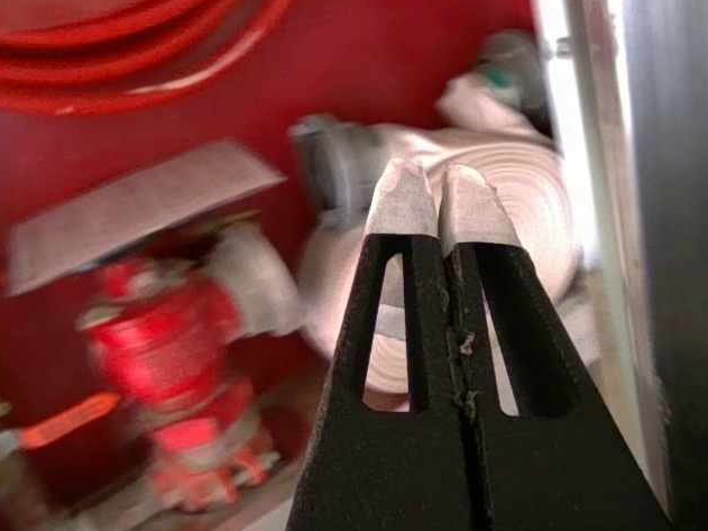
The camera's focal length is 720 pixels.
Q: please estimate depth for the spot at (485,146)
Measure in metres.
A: 0.667 m.
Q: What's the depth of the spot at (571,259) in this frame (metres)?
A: 0.741 m.
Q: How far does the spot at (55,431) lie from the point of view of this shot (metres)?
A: 0.567 m.
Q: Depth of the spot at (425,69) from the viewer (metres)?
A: 0.738 m.
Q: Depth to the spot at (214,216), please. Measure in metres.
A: 0.664 m.
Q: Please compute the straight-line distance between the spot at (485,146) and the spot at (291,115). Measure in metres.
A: 0.184 m.
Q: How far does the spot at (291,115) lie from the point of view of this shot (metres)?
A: 0.689 m.
